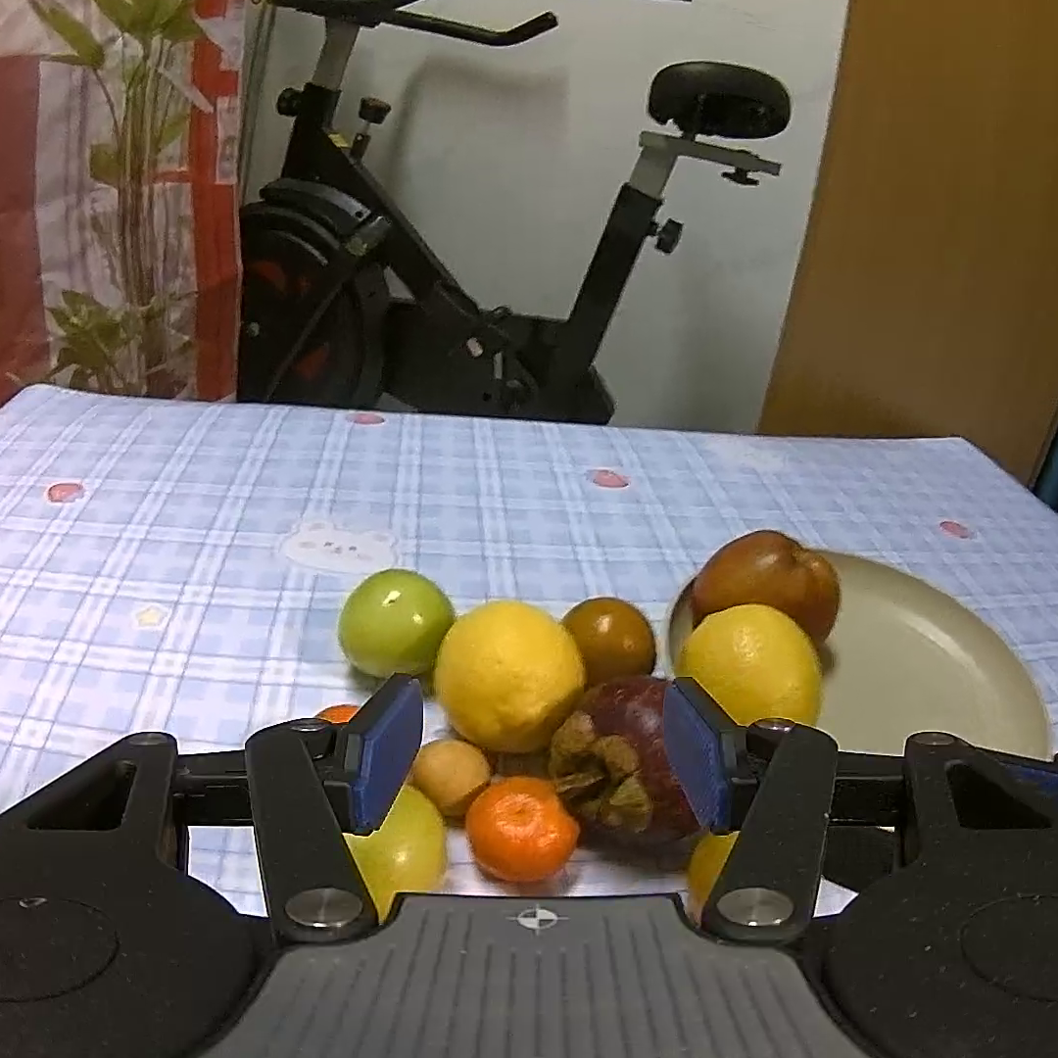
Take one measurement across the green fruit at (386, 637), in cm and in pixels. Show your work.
True span ≈ 4.5 cm
Opposite edges: (370, 674), (417, 573)
Apparent span = √((417 - 370)² + (674 - 573)²) = 111 px
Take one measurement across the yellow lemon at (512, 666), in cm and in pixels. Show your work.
True span ≈ 5.4 cm
Opposite edges: (463, 736), (549, 615)
Apparent span = √((549 - 463)² + (736 - 615)²) = 148 px
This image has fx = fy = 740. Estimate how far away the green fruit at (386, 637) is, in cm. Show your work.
Depth = focal length × true span / apparent span = 740 × 4.5 / 111 = 30.0 cm
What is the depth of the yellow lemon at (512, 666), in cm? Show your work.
Depth = focal length × true span / apparent span = 740 × 5.4 / 148 = 27.0 cm
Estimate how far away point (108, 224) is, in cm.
81.6
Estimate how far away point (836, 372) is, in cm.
68.5
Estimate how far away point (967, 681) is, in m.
0.322
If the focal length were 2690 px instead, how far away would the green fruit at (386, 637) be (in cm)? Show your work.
Depth = focal length × true span / apparent span = 2690 × 4.5 / 111 = 109.1 cm
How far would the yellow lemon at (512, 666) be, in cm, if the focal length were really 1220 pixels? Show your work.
Depth = focal length × true span / apparent span = 1220 × 5.4 / 148 = 44.5 cm
